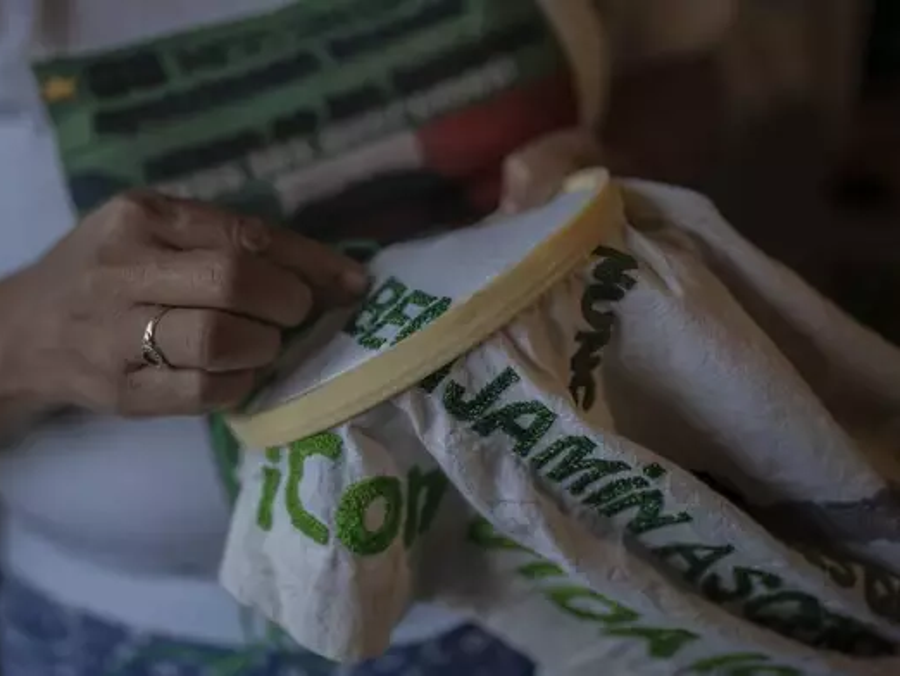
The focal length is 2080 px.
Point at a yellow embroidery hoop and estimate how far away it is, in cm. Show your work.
Position in the image: (443, 328)
Endpoints: (247, 445), (619, 207)
Apparent size = sqrt((619 - 247)^2 + (445 - 207)^2) = 442 px
Physical size: about 18.5 cm
Distance = focal length * physical size / apparent size = 2080 * 18.5 / 442 = 87.1 cm
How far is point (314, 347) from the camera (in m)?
0.919
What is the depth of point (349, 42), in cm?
100.2
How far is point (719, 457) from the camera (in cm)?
95.0
